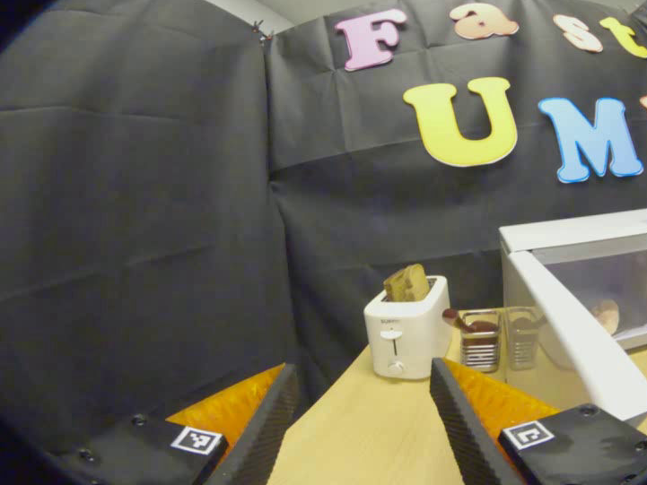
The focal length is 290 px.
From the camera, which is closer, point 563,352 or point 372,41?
point 563,352

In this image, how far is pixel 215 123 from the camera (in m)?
0.743

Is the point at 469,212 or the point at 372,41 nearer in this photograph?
the point at 469,212

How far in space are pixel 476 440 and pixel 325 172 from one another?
0.864m

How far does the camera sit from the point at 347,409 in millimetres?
419

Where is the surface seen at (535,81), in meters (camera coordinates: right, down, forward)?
(0.662, -0.601, 0.594)

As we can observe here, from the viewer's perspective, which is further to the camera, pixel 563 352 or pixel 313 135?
pixel 313 135

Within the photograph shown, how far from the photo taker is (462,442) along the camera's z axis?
0.071 m

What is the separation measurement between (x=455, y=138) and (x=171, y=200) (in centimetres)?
79.9

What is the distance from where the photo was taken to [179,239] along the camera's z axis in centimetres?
65.0

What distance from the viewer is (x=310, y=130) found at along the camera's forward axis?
88.4 cm

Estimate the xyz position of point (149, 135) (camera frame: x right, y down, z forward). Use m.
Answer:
(-0.454, -0.300, 0.588)

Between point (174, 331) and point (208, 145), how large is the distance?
56.2 cm

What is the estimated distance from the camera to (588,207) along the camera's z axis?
56.9 cm

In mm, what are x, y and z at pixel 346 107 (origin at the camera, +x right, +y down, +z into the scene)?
(65, -506, 848)

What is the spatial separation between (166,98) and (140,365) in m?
0.773

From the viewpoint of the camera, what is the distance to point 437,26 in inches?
28.28

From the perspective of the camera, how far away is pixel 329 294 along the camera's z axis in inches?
35.58

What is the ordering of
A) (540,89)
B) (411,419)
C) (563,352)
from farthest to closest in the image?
(540,89) > (411,419) > (563,352)

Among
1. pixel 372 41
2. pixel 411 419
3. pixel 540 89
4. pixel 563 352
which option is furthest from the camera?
pixel 372 41

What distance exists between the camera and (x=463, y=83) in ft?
2.320

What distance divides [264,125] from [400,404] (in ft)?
3.133

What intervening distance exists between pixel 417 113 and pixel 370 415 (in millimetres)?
887
